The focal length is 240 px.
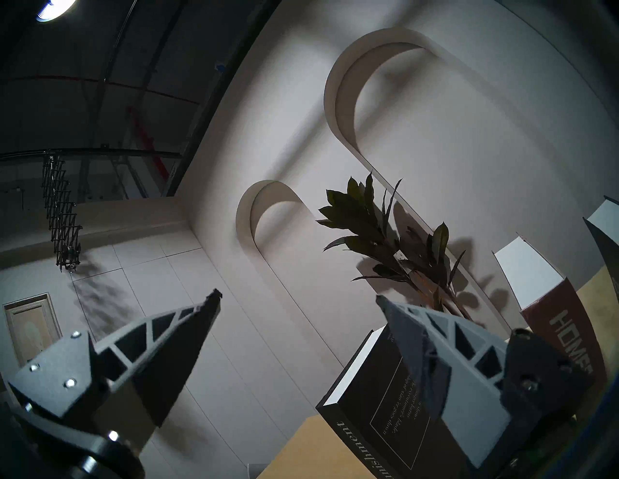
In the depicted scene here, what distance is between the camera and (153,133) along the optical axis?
11.805 feet

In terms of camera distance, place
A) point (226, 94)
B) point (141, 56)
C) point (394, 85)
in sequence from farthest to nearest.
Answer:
point (141, 56), point (226, 94), point (394, 85)

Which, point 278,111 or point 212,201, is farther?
point 212,201

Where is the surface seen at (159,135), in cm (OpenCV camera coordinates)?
(-245.6, -173.8, 370.0)

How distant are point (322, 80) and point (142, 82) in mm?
2969

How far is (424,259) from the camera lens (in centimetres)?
127.4

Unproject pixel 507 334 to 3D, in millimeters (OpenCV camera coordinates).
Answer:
(1158, 554, 1133)

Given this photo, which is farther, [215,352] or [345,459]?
[215,352]

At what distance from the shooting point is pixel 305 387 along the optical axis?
2.02 metres

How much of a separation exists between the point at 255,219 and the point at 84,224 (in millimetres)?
1502

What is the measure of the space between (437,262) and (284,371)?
164.4 cm

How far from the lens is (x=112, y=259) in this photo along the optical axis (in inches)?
68.13

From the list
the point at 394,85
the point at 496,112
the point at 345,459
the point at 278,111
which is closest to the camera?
the point at 345,459

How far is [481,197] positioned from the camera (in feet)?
4.18

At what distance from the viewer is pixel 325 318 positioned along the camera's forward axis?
6.569 ft

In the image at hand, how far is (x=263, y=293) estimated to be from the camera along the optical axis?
2092mm

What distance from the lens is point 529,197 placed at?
1.12 metres

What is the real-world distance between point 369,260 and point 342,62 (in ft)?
4.38

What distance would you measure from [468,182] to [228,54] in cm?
216.0

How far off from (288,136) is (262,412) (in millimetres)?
2142

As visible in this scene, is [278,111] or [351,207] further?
[278,111]

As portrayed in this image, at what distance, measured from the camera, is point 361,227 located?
1222 mm

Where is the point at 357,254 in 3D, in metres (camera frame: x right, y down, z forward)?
(0.405, 0.127, 1.741)
